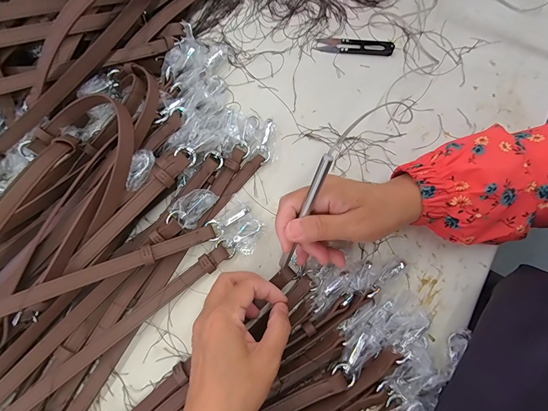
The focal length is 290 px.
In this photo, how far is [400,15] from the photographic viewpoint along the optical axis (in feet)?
1.296

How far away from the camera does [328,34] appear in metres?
0.397

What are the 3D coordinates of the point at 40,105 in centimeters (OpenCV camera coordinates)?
(-25.9, -11.0, 32.5)

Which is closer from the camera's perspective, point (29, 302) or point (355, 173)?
point (29, 302)

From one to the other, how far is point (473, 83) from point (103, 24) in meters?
0.455

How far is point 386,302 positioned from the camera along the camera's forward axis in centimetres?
29.1

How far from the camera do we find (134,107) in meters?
0.318

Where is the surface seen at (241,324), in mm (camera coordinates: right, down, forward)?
(-26, 97, 238)

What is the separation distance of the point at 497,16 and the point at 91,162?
534 millimetres

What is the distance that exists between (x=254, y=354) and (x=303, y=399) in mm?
80

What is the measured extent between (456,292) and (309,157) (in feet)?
0.700

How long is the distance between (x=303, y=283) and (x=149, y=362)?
0.576 feet

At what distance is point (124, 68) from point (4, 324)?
282 millimetres

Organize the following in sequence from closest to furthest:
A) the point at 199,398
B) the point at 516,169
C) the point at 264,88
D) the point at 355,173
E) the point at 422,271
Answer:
the point at 199,398 < the point at 516,169 < the point at 422,271 < the point at 355,173 < the point at 264,88

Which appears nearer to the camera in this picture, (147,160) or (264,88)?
(147,160)

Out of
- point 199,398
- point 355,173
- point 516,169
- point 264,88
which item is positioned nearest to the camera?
point 199,398

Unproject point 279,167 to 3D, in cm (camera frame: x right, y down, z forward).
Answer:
(0.6, -4.5, 35.1)

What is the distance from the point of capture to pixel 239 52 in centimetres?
39.4

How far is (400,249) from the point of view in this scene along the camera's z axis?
0.319 m

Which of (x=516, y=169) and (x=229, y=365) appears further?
(x=516, y=169)

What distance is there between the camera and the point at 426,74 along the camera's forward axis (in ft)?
1.233

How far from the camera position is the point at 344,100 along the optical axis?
1.227 feet

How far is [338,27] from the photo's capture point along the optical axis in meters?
0.399
